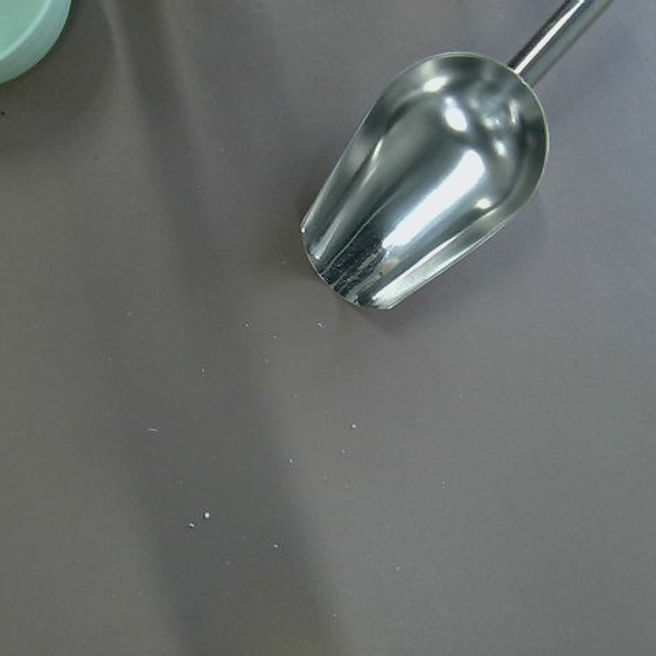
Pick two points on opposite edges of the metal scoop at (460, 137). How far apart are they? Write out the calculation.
Physical size ≈ 9.5 cm
Edges: (388, 84), (532, 190)
Size in the image = sqrt((532 - 388)^2 + (190 - 84)^2) = 179 px
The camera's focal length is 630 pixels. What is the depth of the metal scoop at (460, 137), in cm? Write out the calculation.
Distance = focal length * physical size / size in the image = 630 * 9.5 / 179 = 33.4 cm
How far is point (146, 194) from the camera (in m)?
0.383
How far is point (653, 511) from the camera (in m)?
0.363
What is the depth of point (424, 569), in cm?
37.0
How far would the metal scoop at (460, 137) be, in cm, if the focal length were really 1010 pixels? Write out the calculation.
Distance = focal length * physical size / size in the image = 1010 * 9.5 / 179 = 53.6 cm
